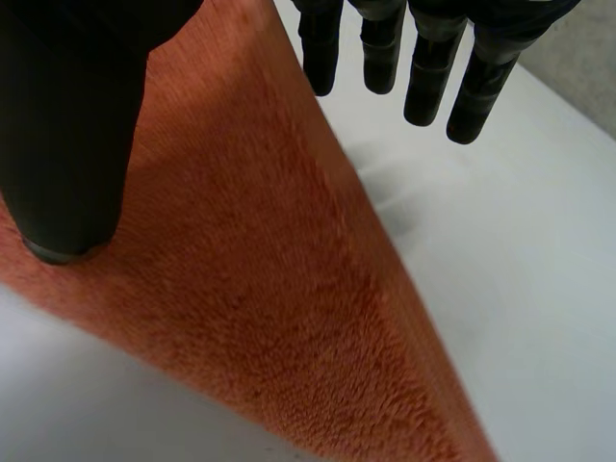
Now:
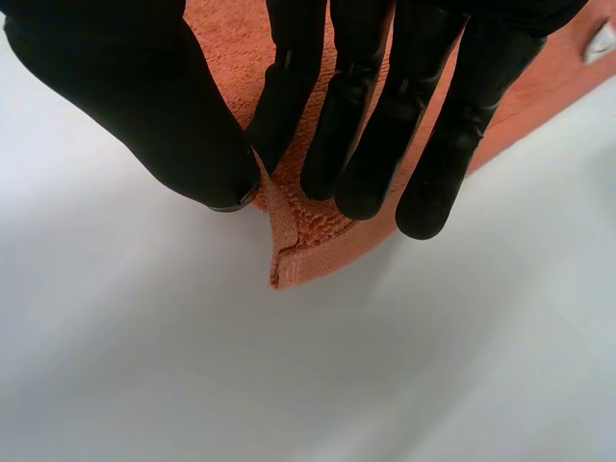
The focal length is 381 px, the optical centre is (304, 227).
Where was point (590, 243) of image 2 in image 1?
out of view
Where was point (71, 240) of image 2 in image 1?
out of view
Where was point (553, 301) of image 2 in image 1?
out of view
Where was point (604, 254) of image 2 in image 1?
out of view
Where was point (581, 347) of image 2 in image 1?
out of view
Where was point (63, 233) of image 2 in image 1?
out of view
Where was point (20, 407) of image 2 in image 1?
out of view
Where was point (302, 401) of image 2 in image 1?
out of view
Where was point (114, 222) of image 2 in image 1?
out of view
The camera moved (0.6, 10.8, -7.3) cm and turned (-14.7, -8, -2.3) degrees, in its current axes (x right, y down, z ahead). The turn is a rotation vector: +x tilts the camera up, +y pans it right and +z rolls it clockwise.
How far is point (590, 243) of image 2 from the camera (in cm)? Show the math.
Same point in image 1: out of view, so can't triangulate
Depth by eye ≈ 23.0 cm
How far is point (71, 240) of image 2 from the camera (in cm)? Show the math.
Same point in image 1: out of view, so can't triangulate
Depth by eye ≈ 20.2 cm
